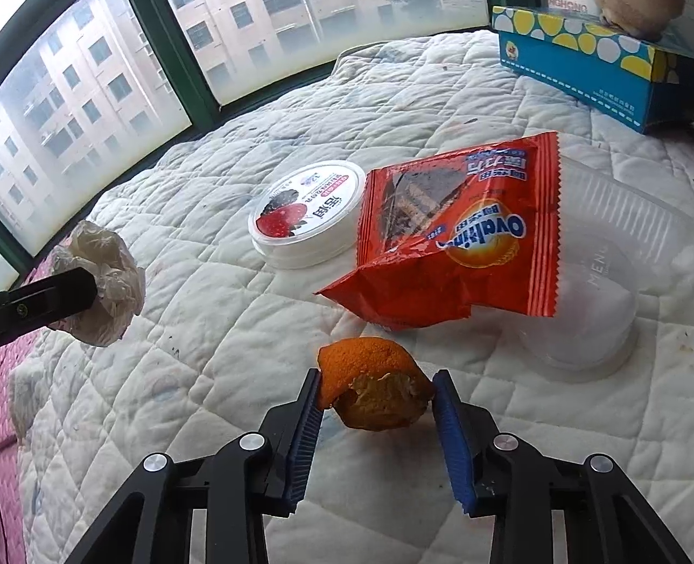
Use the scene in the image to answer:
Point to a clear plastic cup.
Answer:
(607, 291)

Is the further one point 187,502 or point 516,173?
point 516,173

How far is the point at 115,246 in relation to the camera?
0.443 feet

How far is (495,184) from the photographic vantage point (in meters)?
0.119

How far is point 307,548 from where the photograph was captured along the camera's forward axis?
103mm

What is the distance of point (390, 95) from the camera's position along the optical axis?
1.126 feet

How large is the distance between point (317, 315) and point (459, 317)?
0.078 m

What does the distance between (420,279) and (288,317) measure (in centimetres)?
8.4

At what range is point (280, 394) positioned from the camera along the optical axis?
0.504 feet

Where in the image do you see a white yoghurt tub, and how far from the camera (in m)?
(310,211), 0.205 m

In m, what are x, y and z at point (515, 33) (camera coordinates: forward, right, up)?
(0.258, 0.179, 0.284)

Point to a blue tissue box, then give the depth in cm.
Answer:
[596,71], 18.9 cm

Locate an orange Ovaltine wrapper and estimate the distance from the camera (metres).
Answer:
(461, 248), 0.117 metres

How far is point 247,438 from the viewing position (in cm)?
7.6

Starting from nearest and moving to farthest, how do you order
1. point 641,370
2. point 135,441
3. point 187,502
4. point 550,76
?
point 187,502 → point 641,370 → point 135,441 → point 550,76

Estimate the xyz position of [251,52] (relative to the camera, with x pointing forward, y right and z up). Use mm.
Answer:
(453, -172, 391)

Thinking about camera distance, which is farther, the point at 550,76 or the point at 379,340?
the point at 550,76

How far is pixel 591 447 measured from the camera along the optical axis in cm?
9.0

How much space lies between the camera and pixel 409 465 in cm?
11.4

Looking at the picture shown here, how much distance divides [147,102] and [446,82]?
1.638 ft

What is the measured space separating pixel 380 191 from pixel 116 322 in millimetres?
148
